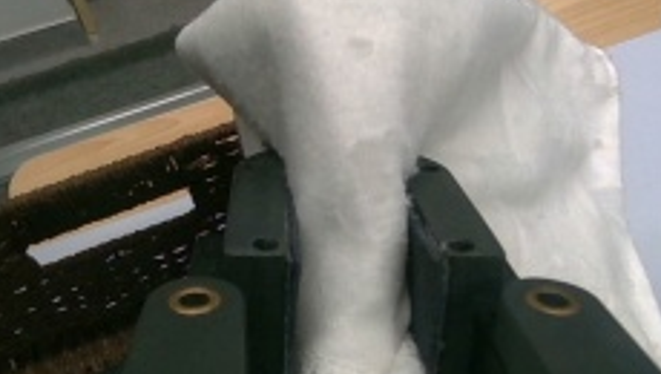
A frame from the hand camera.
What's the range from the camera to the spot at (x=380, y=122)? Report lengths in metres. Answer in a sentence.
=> The camera is separated from the spot at (x=380, y=122) by 0.095 m.
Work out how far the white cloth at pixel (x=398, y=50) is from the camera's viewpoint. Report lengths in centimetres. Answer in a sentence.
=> From the viewpoint of this photo, the white cloth at pixel (x=398, y=50) is 10.0 cm away.
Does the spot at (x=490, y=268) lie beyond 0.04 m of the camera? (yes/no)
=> yes
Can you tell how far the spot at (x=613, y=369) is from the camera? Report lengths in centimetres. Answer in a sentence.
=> The spot at (x=613, y=369) sits 6.4 cm from the camera.
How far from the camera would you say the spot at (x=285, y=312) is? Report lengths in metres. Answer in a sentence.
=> The distance between the lens and the spot at (x=285, y=312) is 0.083 m.
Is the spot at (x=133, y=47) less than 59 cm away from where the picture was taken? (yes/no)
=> no
